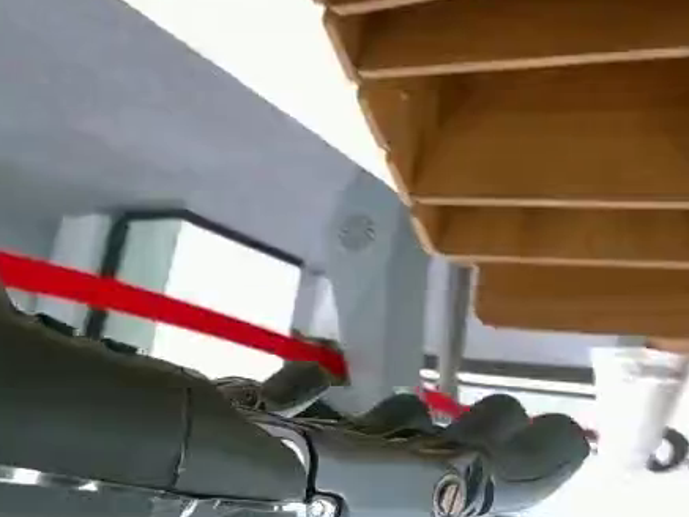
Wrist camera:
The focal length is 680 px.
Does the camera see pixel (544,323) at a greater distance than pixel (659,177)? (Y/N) Y
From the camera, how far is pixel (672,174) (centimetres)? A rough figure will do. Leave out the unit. 19
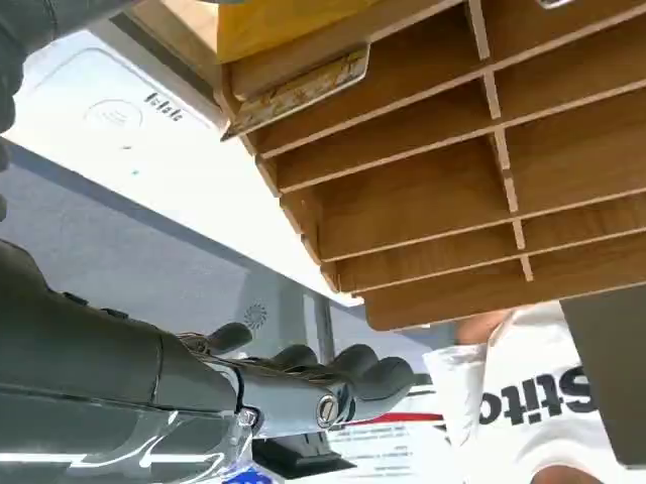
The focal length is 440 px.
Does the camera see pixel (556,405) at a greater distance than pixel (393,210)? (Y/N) Y
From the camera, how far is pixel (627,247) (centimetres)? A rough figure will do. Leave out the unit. 23
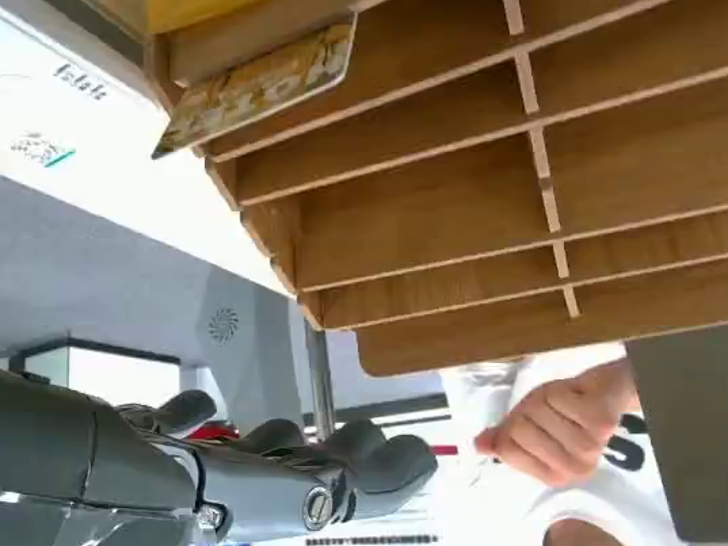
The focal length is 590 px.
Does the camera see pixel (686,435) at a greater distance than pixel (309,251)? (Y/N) Y
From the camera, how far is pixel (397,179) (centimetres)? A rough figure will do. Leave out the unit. 25
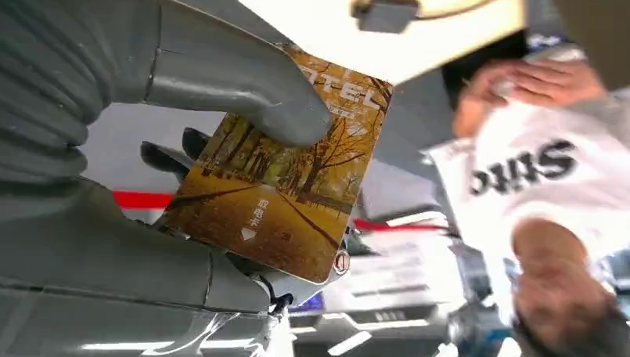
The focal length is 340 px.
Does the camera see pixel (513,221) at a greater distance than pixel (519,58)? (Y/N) Y
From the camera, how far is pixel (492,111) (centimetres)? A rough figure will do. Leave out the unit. 78
